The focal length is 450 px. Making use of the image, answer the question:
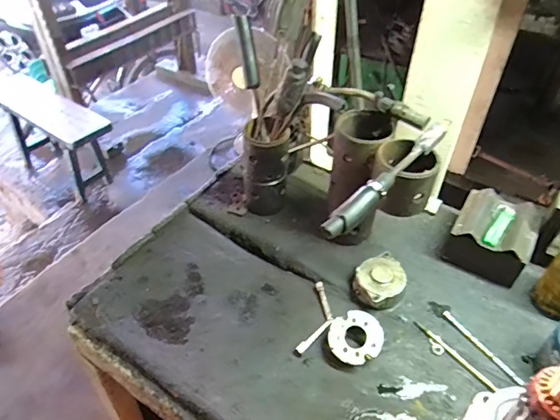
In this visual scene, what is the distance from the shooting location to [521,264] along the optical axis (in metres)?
0.71

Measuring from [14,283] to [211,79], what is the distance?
1.40m

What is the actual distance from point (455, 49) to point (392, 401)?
0.62m

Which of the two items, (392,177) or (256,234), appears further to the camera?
(256,234)

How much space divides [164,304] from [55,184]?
2.23 m

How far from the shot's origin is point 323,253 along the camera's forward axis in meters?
0.82

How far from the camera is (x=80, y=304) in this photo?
2.372 ft

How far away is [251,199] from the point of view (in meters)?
0.85

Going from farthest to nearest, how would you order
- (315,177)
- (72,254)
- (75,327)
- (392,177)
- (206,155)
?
(206,155) → (72,254) → (315,177) → (75,327) → (392,177)

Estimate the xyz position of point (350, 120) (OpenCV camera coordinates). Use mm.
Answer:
(113, -144, 719)

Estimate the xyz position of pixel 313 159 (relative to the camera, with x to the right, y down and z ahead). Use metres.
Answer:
(0.073, -0.109, 0.972)

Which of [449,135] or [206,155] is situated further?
[206,155]

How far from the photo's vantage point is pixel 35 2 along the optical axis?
2280 millimetres

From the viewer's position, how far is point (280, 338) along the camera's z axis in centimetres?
69.6

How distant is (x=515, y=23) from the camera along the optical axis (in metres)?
1.02

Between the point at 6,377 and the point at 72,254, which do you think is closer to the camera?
the point at 6,377

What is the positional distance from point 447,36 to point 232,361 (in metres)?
0.67

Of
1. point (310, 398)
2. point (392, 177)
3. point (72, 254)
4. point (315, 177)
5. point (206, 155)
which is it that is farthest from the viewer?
point (206, 155)

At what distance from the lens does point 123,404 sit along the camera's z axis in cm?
96.3

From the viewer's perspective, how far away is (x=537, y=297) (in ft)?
2.36

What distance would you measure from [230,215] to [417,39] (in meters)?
0.49

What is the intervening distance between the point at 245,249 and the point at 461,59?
1.758 ft

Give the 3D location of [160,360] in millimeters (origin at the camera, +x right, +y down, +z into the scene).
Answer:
(-180, 226, 673)
